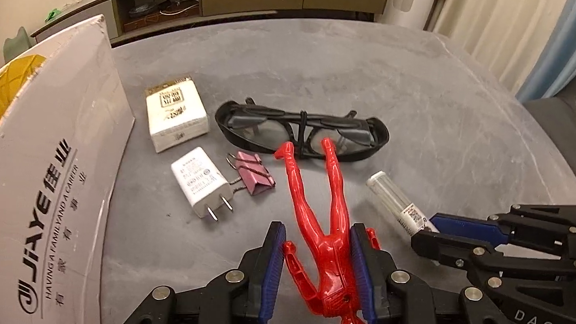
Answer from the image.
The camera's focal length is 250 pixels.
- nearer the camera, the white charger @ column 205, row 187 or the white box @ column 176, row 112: the white charger
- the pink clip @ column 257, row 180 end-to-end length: 3.6 cm
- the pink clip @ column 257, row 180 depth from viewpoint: 17.4 cm
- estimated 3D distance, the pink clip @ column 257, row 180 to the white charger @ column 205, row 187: 3.7 cm
